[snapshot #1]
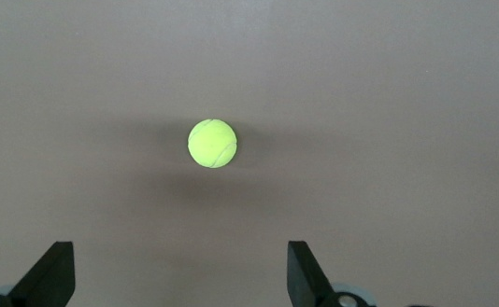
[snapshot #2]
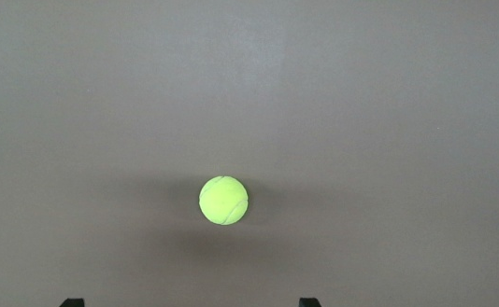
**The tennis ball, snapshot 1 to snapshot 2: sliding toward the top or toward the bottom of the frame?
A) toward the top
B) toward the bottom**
B)

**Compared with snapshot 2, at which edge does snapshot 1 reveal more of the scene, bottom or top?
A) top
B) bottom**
B)

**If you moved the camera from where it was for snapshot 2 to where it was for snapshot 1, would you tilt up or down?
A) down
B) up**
A)

